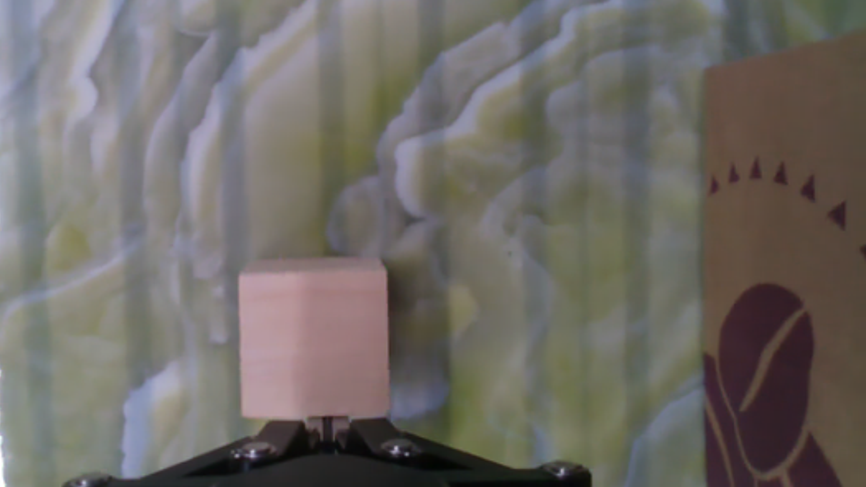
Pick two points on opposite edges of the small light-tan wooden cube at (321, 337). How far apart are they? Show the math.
Actual size ≈ 4.9 cm
Edges: (239, 340), (386, 336)
Apparent size = √((386 − 239)² + (340 − 336)²) = 147 px
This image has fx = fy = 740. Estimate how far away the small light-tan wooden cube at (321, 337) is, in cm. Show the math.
Depth = focal length × actual size / apparent size = 740 × 4.9 / 147 = 24.7 cm
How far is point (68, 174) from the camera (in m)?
0.294
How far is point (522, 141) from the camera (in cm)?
29.6
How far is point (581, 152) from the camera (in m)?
0.296
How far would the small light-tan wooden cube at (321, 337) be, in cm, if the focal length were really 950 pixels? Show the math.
Depth = focal length × actual size / apparent size = 950 × 4.9 / 147 = 31.7 cm
